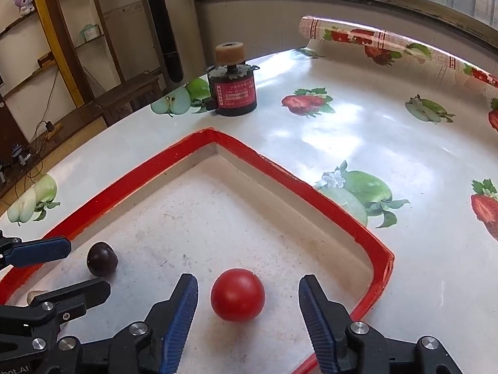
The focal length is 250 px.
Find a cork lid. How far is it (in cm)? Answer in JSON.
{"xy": [229, 53], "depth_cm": 24.1}
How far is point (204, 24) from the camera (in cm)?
154.2
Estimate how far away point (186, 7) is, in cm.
129.3
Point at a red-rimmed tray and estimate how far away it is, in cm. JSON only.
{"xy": [79, 226], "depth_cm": 19.4}
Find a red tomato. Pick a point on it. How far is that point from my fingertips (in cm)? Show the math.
Where the fingertips would meet: at (248, 284), depth ≈ 12.9 cm
Red tomato: at (238, 292), depth ≈ 13.4 cm
Forward = object depth − fingertip depth = 13.4 − 12.9 = 0.5 cm
Right of the fingertips ≈ -0.5 cm
Down from the fingertips ≈ 0.6 cm
Straight-line distance = √(forward² + right² + down²) = √(0.5² + (-0.5)² + 0.6²) = 0.9 cm
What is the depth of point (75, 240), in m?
0.196
